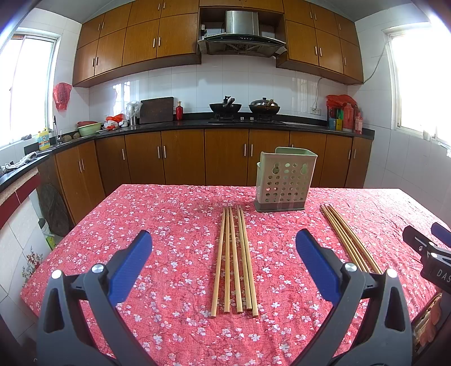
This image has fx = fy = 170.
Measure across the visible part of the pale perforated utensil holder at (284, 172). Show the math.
Physical size ≈ 15.4 cm
Edges: (283, 211), (288, 147)
Apparent size = √((288 - 283)² + (211 - 147)²) = 64 px
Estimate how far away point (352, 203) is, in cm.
42.5
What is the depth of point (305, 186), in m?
0.379
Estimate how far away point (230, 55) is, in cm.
159.7
